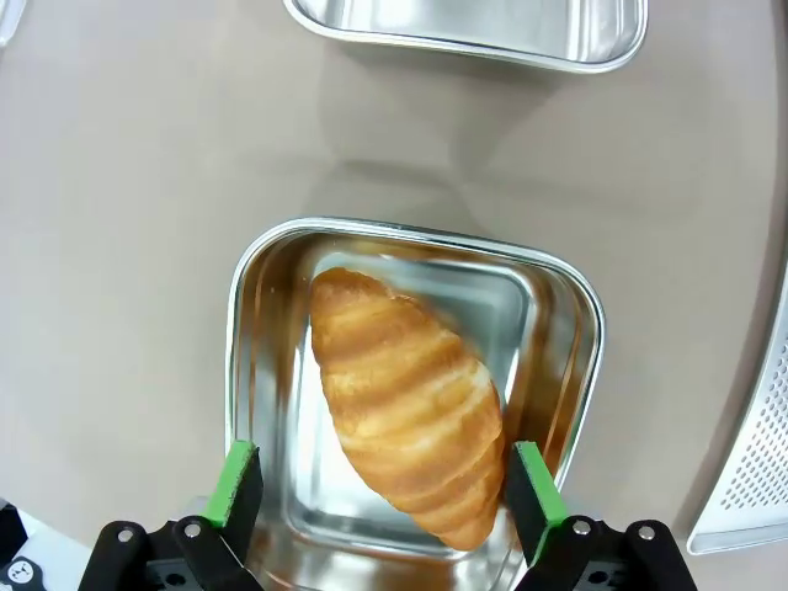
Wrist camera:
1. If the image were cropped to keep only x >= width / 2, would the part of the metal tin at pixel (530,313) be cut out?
No.
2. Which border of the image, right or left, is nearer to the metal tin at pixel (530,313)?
Right.
